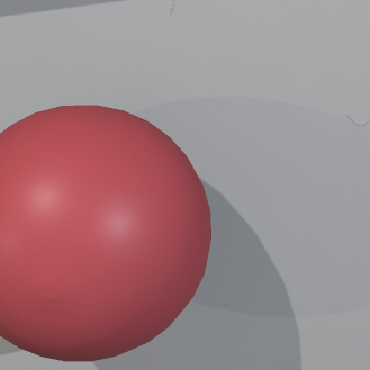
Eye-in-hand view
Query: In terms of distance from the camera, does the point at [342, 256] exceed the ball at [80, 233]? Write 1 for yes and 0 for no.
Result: 1
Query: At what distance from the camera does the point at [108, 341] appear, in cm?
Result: 14.2 centimeters
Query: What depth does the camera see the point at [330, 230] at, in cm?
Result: 18.4 centimeters
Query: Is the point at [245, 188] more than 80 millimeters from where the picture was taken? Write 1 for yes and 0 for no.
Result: 1
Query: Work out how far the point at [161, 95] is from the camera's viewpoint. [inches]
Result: 6.9 inches
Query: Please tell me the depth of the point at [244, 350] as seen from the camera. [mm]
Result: 199 millimeters
